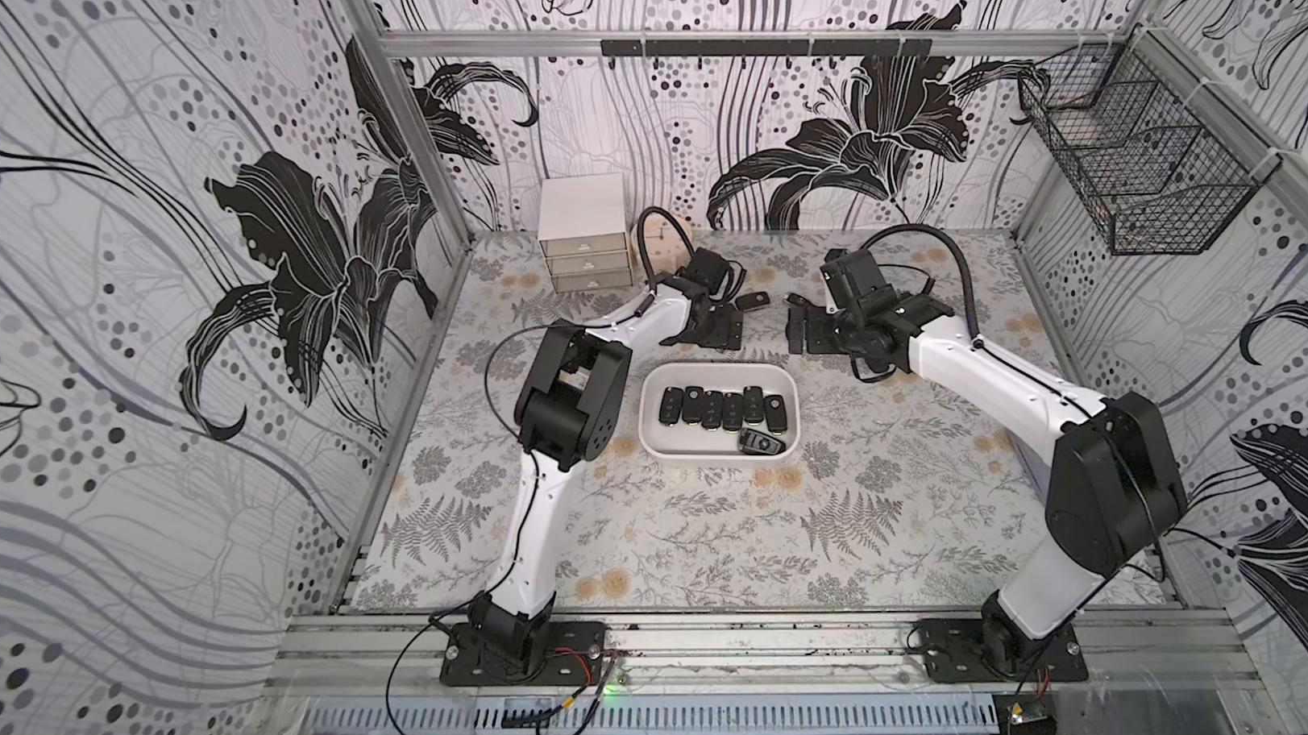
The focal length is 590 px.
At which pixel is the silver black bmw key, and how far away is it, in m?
(750, 439), 0.926 m
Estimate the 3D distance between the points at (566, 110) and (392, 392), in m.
0.58
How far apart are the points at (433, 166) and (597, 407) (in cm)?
74.6
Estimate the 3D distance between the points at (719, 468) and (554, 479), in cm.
35.8
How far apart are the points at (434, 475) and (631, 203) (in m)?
0.61
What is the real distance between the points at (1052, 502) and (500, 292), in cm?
97.0
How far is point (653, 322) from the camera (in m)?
0.71
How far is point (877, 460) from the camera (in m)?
0.92
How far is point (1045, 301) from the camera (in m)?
1.18
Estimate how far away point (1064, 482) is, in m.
0.47
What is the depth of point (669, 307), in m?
0.73
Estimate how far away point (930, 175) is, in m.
1.18
